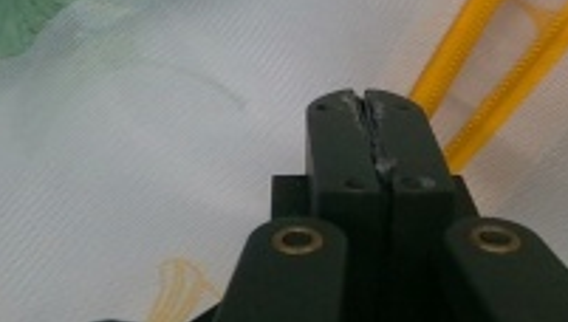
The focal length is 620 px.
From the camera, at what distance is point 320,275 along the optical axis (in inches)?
2.60

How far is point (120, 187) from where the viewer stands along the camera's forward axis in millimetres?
131

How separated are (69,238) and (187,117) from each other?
0.113 feet

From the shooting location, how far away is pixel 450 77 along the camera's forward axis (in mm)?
124

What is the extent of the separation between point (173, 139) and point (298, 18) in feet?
0.126

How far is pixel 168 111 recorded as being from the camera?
13.5cm

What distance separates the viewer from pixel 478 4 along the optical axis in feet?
0.420

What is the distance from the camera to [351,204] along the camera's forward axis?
0.253 feet

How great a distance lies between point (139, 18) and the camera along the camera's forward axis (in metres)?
0.145

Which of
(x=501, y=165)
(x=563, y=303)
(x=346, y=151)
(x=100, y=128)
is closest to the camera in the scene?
(x=563, y=303)

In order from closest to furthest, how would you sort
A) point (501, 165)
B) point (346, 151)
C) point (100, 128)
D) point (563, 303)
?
1. point (563, 303)
2. point (346, 151)
3. point (501, 165)
4. point (100, 128)

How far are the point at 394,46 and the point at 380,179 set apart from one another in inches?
2.24

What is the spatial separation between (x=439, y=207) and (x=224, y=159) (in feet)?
0.204

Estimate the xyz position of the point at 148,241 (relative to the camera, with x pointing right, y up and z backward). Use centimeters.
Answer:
(-2.7, -1.6, -12.5)

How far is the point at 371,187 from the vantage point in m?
0.077

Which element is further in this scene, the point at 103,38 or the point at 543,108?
the point at 103,38

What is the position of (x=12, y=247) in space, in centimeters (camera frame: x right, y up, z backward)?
(-5.6, -1.8, -13.1)

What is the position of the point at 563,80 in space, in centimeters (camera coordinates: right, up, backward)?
(5.6, 1.6, -11.9)

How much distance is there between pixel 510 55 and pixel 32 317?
0.357 ft

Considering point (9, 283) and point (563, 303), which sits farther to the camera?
point (9, 283)

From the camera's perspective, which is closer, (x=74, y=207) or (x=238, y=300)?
(x=238, y=300)

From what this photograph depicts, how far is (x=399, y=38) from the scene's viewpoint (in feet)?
0.426
